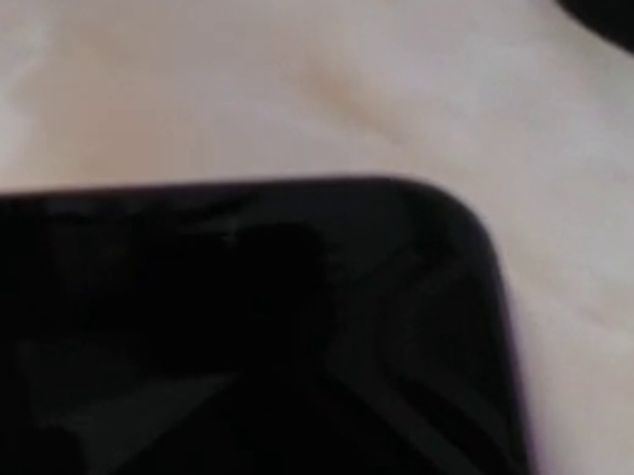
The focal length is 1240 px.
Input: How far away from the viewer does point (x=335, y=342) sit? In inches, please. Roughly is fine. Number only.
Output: 5
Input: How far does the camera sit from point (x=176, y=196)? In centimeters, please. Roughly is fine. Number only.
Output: 14
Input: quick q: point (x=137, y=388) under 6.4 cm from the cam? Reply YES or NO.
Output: NO.
